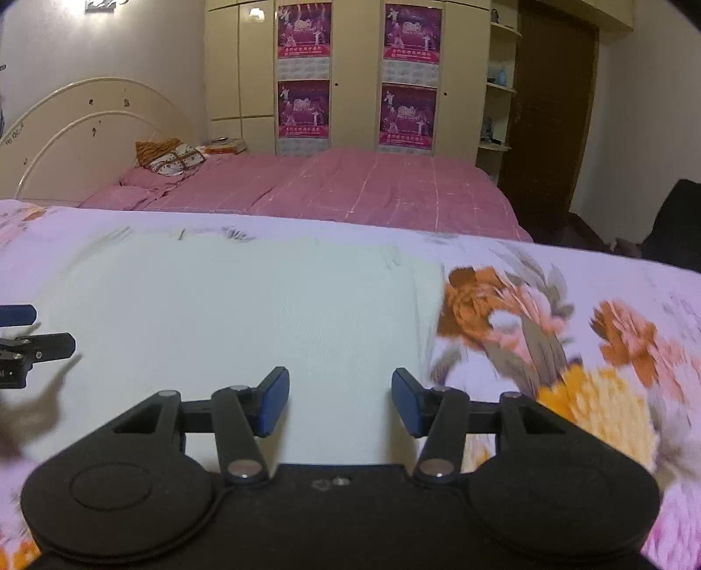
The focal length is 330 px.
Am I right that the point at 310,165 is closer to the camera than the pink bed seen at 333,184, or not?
nope

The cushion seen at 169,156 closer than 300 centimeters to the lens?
yep

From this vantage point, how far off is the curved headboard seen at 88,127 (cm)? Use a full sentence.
The camera sees the curved headboard seen at 88,127 at a depth of 101.1 centimeters.

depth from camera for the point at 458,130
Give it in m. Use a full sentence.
The point at 458,130 lies at roughly 1.894 meters from the camera.

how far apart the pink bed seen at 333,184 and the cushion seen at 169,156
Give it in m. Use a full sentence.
The Euclidean distance from the pink bed seen at 333,184 to the cushion seen at 169,156 measures 1.058 meters.

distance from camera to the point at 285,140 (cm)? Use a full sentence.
The distance from the camera to the point at 285,140 is 214.6 centimeters.

